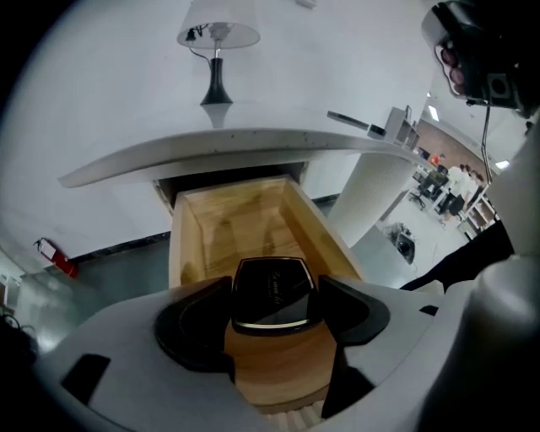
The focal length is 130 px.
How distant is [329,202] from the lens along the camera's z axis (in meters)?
1.23

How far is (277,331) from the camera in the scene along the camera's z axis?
7.3cm

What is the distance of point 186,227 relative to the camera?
17.9 cm

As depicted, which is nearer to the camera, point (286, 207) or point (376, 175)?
point (286, 207)

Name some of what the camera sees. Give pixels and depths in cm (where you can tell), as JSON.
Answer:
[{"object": "lamp", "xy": [217, 51]}, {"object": "wooden drawer", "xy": [181, 244], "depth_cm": 14.5}, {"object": "white bench", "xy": [253, 141]}]

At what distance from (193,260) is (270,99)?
2.183 feet

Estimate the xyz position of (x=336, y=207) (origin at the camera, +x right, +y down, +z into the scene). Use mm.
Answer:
(418, -53, 802)

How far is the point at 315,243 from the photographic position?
0.22 meters

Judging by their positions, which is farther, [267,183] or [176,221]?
[267,183]

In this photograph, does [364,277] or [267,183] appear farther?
[267,183]

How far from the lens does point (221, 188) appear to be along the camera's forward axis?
0.739ft

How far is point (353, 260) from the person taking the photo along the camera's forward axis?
152 millimetres

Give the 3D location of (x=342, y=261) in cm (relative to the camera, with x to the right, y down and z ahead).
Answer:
(9.8, 6.5, 16.2)

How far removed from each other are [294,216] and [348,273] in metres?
0.15

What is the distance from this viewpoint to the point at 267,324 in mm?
76

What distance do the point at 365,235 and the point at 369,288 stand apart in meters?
1.27

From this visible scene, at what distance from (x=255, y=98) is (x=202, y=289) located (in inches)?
25.70

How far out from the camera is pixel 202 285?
0.08 metres
